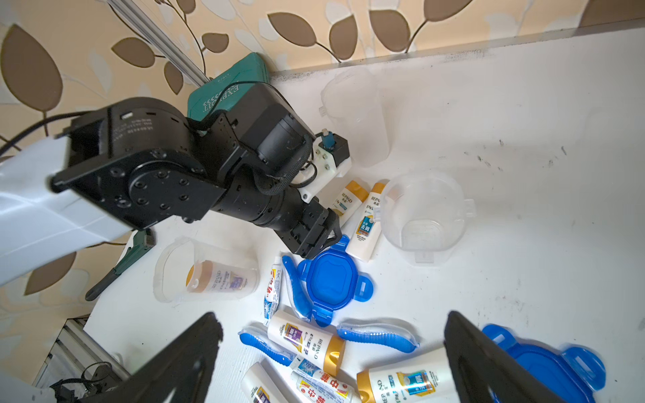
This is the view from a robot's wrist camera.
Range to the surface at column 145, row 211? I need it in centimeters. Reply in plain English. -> The camera is separated from the surface at column 145, row 211 by 17.7 centimeters.
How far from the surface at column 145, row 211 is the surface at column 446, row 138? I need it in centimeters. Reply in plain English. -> Straight-line distance, the surface at column 446, row 138 to the surface at column 145, row 211: 41.1 centimeters.
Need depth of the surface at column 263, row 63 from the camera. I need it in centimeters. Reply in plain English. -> The camera depth at the surface at column 263, row 63 is 59.9 centimeters.
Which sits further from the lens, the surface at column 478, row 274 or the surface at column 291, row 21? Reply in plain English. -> Depth comparison of the surface at column 291, row 21 and the surface at column 478, row 274: the farther is the surface at column 291, row 21.
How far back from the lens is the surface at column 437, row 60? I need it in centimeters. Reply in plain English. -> From the lens, the surface at column 437, row 60 is about 44.4 centimeters away.
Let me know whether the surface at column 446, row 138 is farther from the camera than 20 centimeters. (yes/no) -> Yes.
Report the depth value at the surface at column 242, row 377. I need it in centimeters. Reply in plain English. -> From the lens, the surface at column 242, row 377 is about 36.3 centimeters away.
